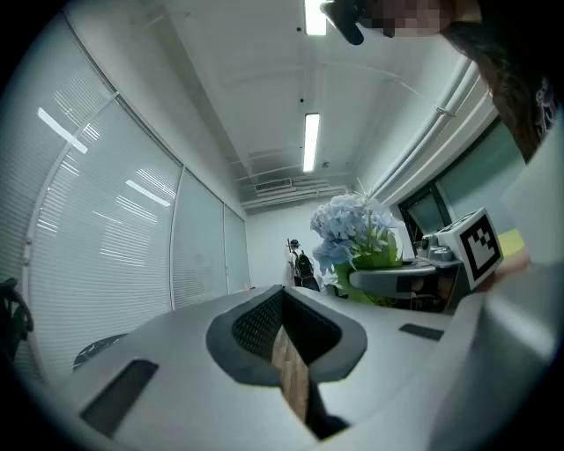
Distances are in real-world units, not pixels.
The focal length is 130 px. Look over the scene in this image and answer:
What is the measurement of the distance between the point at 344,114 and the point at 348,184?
6.593ft

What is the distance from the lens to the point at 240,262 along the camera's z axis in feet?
8.49

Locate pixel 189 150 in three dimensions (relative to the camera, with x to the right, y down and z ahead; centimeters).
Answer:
(-122.8, -97.8, 142.3)

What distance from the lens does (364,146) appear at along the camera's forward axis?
2553mm

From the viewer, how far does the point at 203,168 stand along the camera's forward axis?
1.74m

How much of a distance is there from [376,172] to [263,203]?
2762 mm

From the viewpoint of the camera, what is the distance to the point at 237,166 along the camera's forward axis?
112.37 inches

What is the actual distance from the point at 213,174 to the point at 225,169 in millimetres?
587

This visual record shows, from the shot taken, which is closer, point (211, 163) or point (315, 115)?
point (315, 115)

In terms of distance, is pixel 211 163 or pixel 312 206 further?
pixel 312 206

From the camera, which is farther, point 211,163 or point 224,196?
point 224,196

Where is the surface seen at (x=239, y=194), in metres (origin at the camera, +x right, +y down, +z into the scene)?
(-1.101, -0.753, 3.254)

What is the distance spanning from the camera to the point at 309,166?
7.776 feet

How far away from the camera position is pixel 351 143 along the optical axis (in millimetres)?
2465

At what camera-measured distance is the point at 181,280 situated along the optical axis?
1054 millimetres

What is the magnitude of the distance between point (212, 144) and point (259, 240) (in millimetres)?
2410

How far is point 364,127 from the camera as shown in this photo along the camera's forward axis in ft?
6.74

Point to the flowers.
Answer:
(348, 232)
